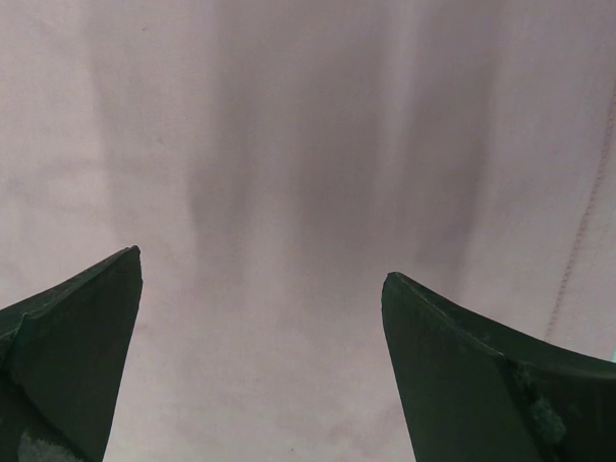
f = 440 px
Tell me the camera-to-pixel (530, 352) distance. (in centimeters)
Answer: 8.2 cm
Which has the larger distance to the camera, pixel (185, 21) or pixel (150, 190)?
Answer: pixel (150, 190)
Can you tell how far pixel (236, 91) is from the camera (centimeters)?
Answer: 16.6 cm
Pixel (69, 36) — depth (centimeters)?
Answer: 17.3 cm
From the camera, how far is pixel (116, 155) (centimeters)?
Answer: 18.6 cm
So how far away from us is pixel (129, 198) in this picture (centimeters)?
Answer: 19.2 cm
